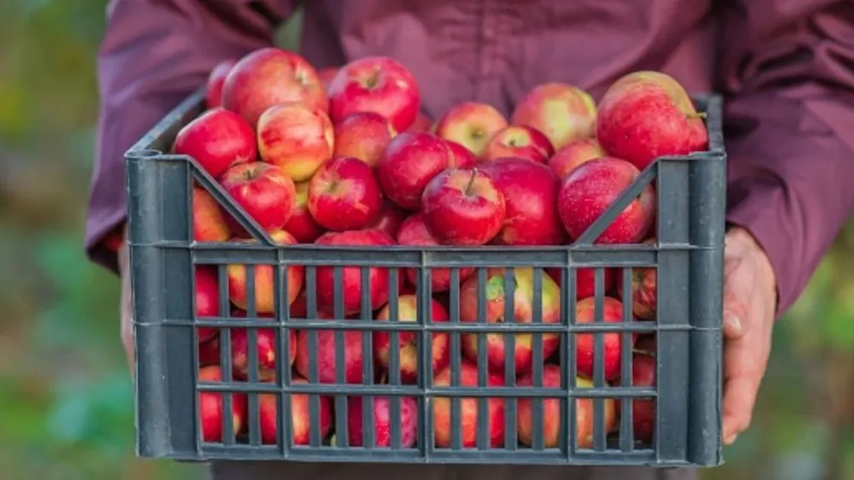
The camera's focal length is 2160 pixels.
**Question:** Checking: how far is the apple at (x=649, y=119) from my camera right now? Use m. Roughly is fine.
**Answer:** 1.51 m

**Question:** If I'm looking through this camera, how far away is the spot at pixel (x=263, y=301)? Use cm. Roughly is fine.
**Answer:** 144 cm

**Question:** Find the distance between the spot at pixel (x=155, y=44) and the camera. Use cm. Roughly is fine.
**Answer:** 180 cm

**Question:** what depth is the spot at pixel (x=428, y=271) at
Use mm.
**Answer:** 1395 mm

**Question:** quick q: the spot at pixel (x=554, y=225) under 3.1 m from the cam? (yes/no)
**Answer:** yes

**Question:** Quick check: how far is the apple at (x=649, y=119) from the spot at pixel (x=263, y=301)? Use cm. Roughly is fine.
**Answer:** 30 cm

